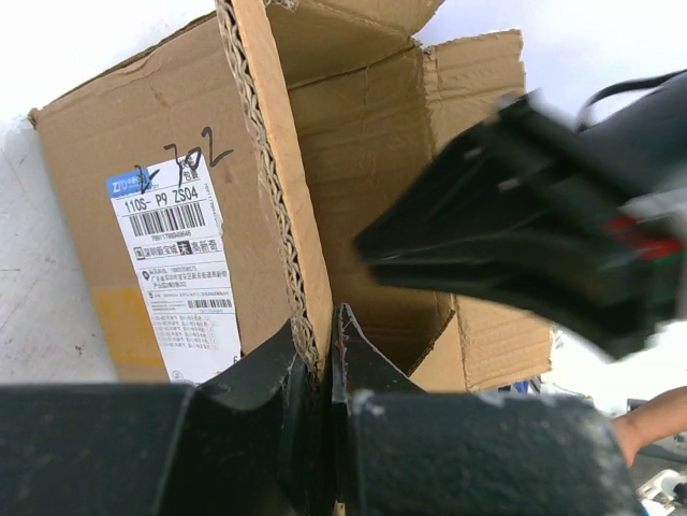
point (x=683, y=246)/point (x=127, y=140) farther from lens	Point (x=127, y=140)
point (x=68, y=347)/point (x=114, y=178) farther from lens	Point (x=68, y=347)
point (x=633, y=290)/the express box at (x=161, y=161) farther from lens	The express box at (x=161, y=161)
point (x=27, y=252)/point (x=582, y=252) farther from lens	Point (x=27, y=252)
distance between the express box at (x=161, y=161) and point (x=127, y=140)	2.3 cm
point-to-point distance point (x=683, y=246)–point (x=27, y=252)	31.1 cm
